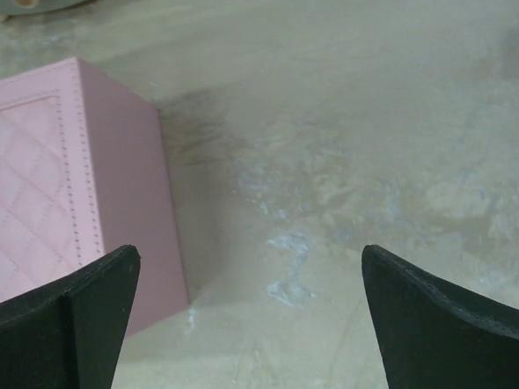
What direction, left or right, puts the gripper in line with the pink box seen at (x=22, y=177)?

Left.

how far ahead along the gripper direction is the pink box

8.0 cm.

